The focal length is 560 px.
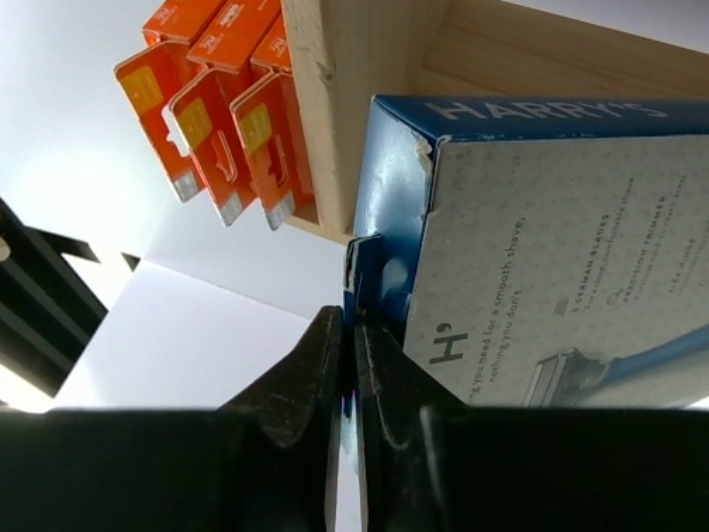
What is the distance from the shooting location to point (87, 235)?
109.5 cm

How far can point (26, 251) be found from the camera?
2292 mm

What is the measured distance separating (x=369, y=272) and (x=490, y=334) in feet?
0.119

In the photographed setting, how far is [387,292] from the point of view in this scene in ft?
0.458

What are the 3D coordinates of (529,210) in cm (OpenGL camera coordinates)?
(4.1, 1.3, -12.8)

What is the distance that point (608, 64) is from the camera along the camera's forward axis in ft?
1.083

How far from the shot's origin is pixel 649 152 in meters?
0.133

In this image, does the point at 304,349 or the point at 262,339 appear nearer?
the point at 304,349

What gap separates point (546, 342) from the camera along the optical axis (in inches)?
6.20

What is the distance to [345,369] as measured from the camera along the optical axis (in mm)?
128

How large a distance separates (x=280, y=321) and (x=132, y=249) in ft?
1.086

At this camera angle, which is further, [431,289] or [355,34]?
[355,34]

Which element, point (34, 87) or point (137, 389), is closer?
point (34, 87)

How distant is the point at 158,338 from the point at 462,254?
969mm

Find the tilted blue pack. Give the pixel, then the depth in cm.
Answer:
(608, 259), 15.0 cm

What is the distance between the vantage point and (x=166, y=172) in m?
0.269

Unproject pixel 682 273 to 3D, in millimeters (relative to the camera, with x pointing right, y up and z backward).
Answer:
(100, -2, -169)

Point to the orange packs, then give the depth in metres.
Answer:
[230,90], 0.219 metres

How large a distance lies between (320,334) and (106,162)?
79.1cm
